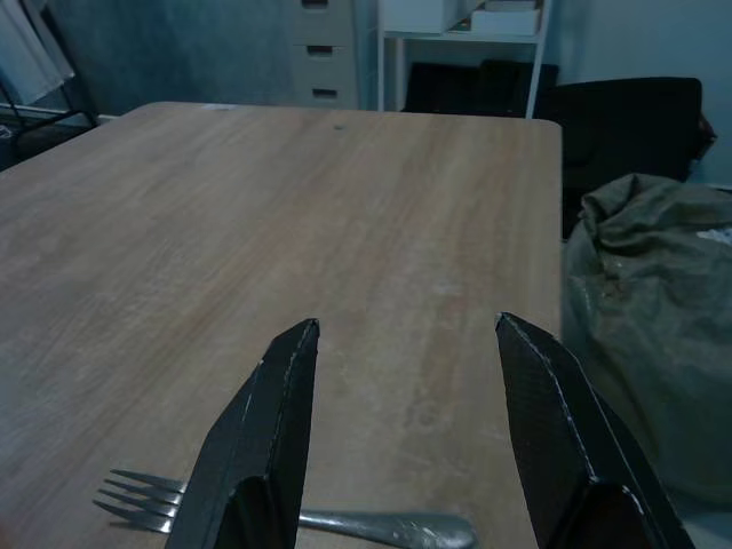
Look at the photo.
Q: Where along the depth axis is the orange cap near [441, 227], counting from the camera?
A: can't see any orange cap
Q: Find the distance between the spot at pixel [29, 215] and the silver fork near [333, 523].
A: 49.2 cm
